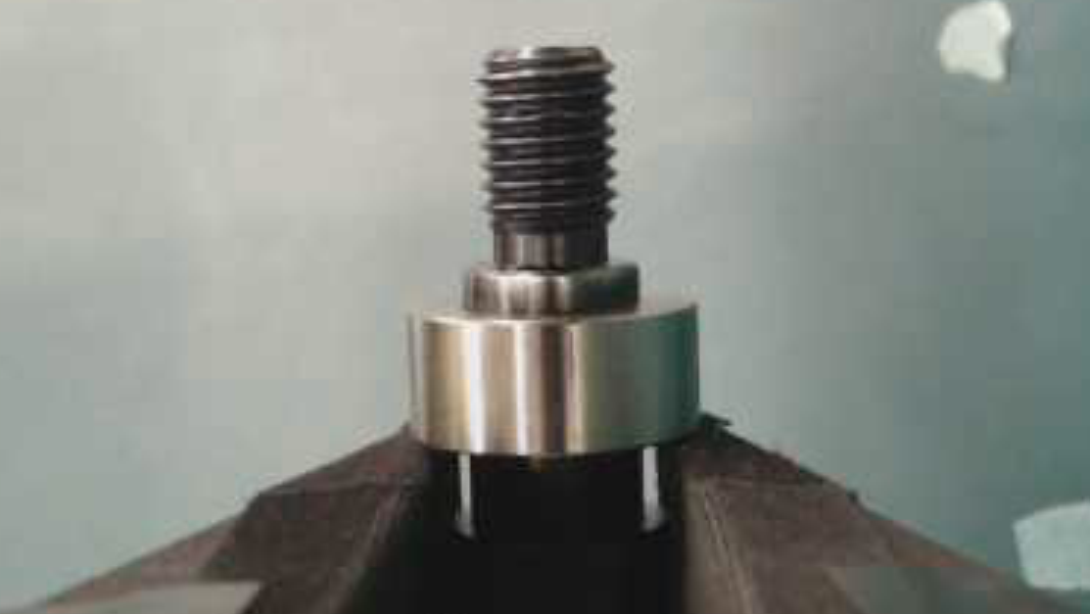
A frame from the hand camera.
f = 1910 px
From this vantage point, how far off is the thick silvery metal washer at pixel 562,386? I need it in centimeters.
14.7 centimeters

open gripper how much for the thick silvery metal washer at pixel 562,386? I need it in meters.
0.010 meters

